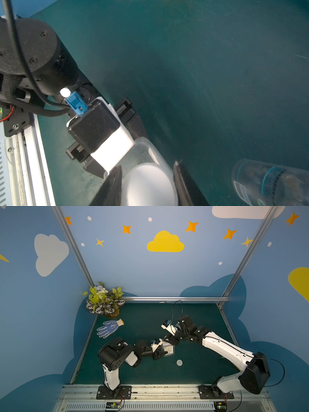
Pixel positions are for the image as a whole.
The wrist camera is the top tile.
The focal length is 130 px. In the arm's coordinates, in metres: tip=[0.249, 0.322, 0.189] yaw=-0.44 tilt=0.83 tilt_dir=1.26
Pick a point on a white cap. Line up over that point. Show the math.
White cap: at (149, 192)
Where the gripper would land: (144, 174)
Gap right in the image ≈ 0.005 m
Gap up in the image ≈ -0.006 m
Image right, in the arm's axes = (cos(yaw), sin(yaw)) = (cos(-0.44), sin(-0.44)) = (0.905, -0.426)
Image up, in the arm's axes = (-sin(yaw), cos(yaw)) = (0.426, 0.905)
Move = gap right × image right + gap up × image up = 0.005 × (0.905, -0.426) + (-0.006) × (0.426, 0.905) = (0.002, -0.008) m
Target = tip + move = (0.249, 0.322) + (0.002, -0.008) = (0.251, 0.314) m
Distance to move = √(0.002² + (-0.008)²) = 0.008 m
Lined up to begin with (within 0.02 m)? 0.008 < 0.02, so yes
